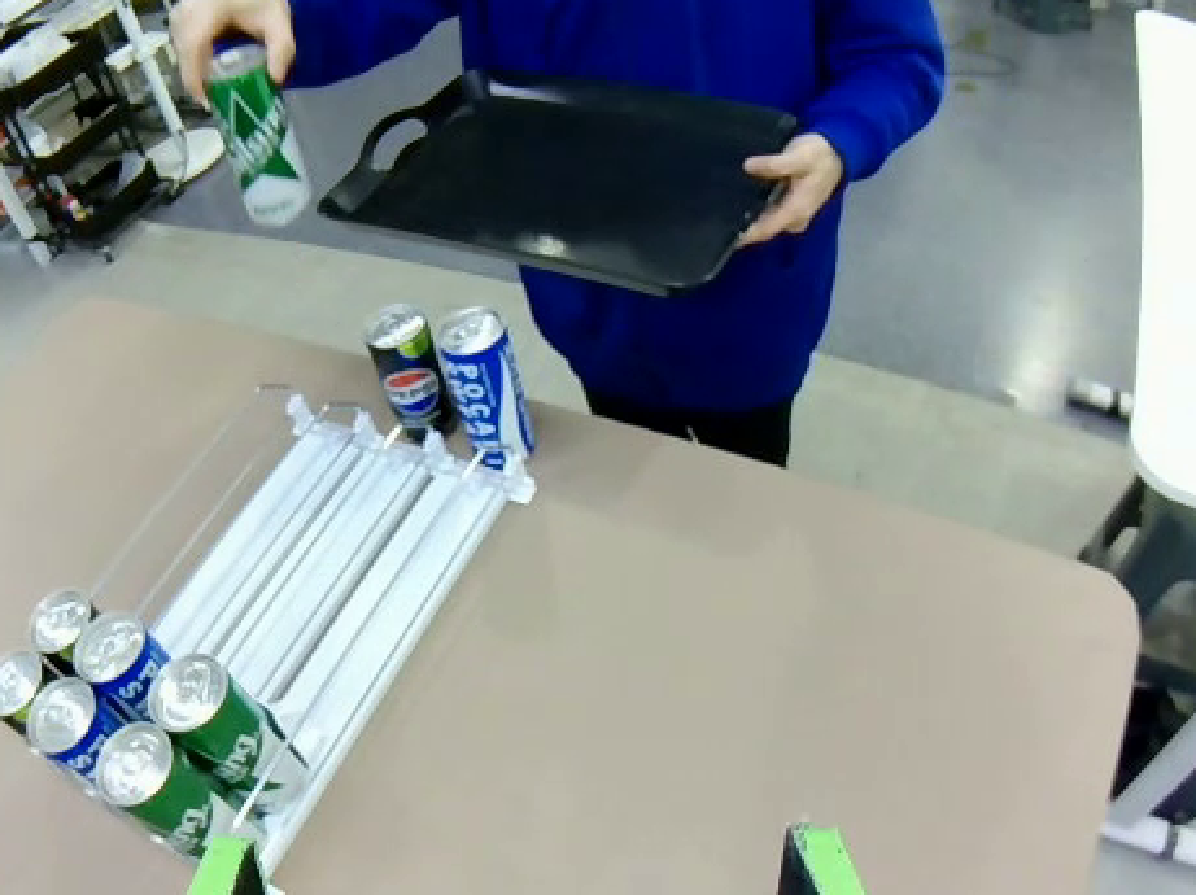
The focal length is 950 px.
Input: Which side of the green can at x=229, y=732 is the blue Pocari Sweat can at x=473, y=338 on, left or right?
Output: right
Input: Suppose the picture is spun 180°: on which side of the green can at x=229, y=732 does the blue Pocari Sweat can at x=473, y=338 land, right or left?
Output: left
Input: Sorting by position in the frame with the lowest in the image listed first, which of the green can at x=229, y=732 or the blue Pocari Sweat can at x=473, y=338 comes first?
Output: the green can
